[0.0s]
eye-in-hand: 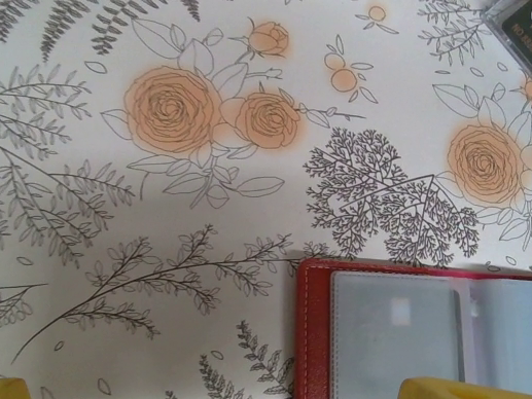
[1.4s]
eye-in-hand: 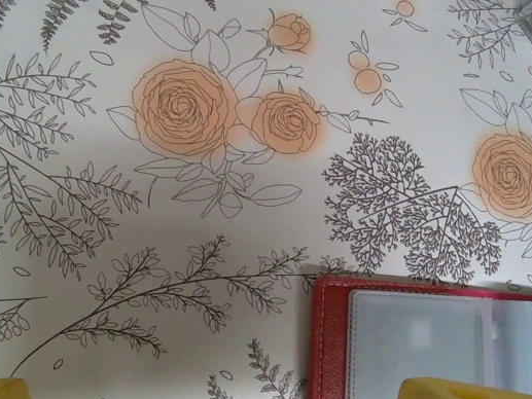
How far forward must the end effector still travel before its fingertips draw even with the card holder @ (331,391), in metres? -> ~0.039 metres.
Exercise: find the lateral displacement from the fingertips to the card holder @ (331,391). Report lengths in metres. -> Right: 0.038 metres.
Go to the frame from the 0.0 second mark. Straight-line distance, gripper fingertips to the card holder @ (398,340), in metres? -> ~0.092 metres.
